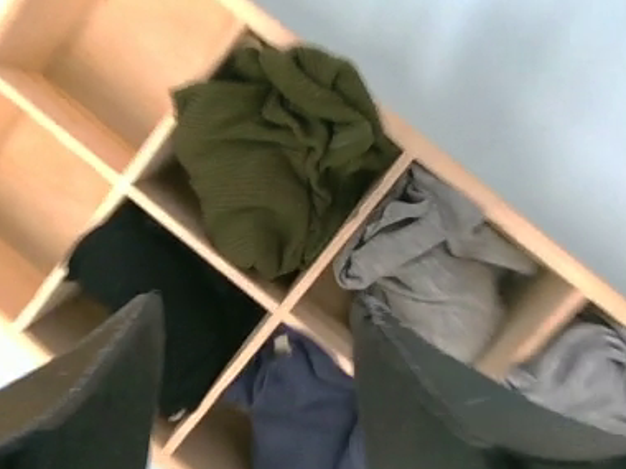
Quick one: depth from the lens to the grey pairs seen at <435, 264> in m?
about 0.259 m

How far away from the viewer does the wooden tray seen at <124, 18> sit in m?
about 0.296 m

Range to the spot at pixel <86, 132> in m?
about 0.270 m

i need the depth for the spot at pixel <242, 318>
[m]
about 0.270 m

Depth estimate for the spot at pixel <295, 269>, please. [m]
about 0.263 m

